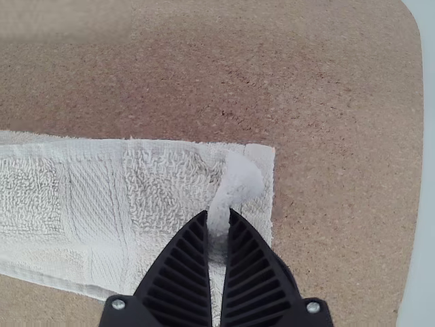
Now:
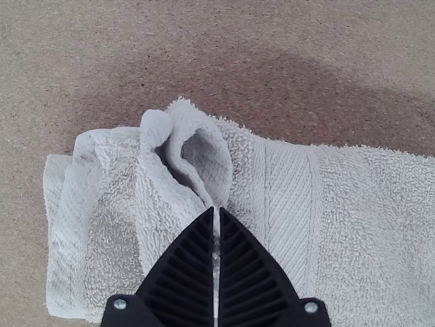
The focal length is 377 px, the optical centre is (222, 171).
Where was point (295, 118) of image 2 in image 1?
[98, 80]
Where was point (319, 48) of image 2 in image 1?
[128, 26]
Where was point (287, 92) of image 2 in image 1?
[96, 60]
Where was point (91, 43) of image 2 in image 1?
out of view
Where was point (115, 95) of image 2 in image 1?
out of view
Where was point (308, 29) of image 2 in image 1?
[123, 14]
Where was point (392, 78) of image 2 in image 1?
[196, 41]
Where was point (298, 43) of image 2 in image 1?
[113, 24]
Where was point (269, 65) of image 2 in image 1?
[87, 43]
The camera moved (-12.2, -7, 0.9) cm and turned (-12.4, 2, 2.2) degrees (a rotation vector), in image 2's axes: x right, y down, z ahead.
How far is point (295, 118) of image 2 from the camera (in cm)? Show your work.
Same point in image 1: (98, 80)
Lens distortion: too large to triangulate
Depth ≈ 18.3 cm
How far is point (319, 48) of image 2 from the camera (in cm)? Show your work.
Same point in image 1: (128, 26)
Lens distortion: too large to triangulate
Depth ≈ 18.1 cm
